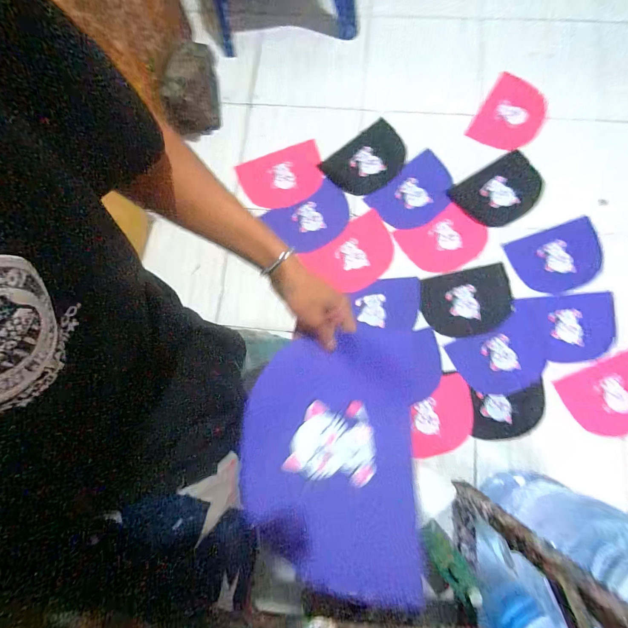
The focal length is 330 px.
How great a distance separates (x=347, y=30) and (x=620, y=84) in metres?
1.27

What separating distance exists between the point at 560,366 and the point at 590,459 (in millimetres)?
254

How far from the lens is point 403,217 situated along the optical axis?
3.570 feet

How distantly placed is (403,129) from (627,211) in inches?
29.91

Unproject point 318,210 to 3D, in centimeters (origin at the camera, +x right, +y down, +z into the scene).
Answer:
(1.7, -35.2, 111.1)

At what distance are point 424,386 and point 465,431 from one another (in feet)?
0.54

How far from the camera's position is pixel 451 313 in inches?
40.04

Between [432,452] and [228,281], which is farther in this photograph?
[228,281]

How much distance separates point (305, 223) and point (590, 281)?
91.0 cm

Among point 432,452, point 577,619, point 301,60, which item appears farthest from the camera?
point 301,60

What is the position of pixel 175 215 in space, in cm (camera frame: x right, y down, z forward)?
(-14.9, -10.5, 35.2)

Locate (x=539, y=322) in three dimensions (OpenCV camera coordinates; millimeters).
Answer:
(690, 25, 1002)

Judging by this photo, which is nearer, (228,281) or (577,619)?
(577,619)

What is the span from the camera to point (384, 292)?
1033 mm

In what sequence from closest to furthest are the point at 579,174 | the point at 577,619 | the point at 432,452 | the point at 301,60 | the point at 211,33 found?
1. the point at 577,619
2. the point at 432,452
3. the point at 579,174
4. the point at 211,33
5. the point at 301,60

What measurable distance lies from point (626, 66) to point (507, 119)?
819 mm

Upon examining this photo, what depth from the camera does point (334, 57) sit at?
150.2cm

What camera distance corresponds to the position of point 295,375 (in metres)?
1.00

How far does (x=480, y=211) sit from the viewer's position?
108.3 cm

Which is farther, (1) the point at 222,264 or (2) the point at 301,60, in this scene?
(2) the point at 301,60

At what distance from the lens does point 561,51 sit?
148.4cm

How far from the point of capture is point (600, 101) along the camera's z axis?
1.56 m

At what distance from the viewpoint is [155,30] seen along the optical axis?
0.96 metres
